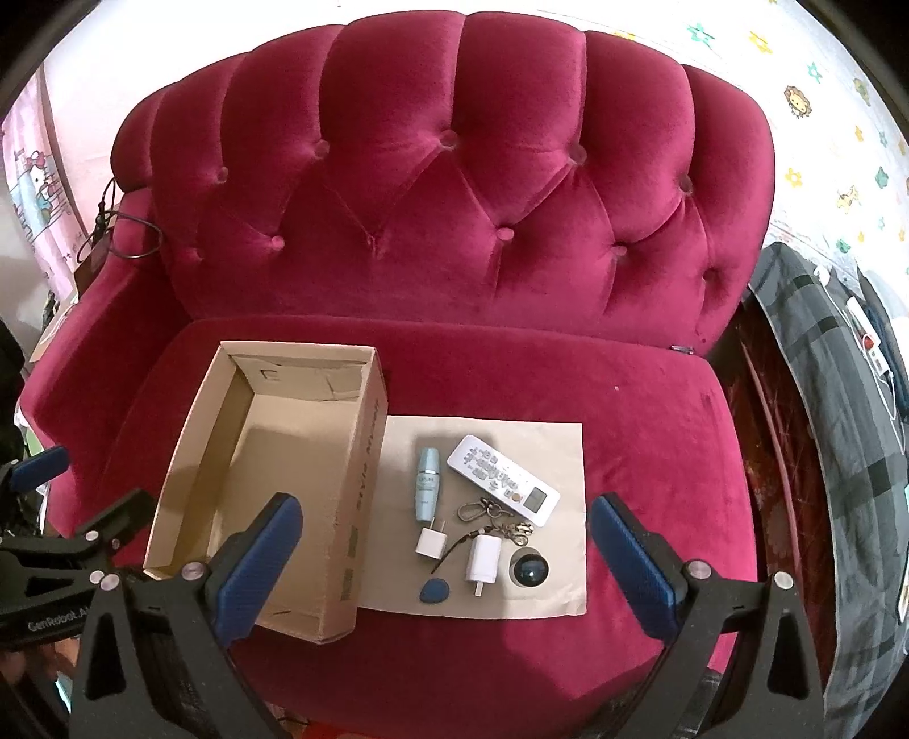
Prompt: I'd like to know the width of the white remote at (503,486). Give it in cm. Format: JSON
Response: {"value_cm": 4.7}

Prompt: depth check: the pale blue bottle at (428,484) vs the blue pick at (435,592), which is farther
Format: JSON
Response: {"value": "pale blue bottle"}

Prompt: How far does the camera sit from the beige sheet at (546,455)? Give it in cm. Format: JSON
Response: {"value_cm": 40.7}

